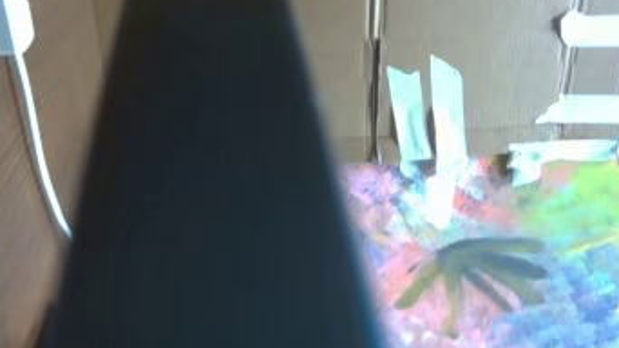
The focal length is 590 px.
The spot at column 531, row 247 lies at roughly 4.1ft from the camera.
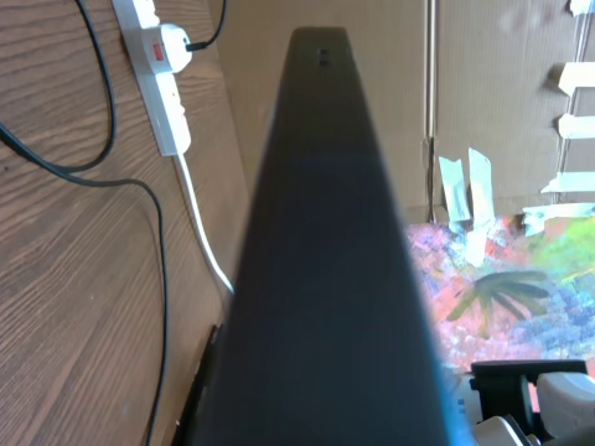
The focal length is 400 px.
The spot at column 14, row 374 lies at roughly 0.9ft from the camera.
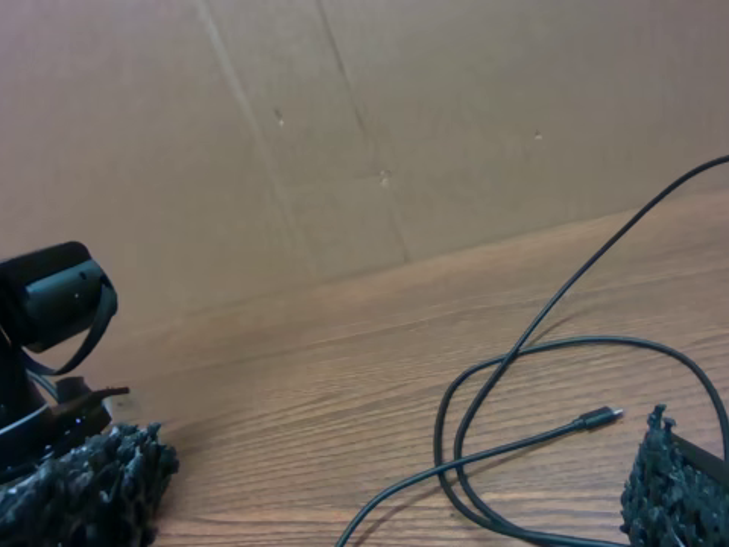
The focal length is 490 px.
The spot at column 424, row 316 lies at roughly 1.7ft from the camera.
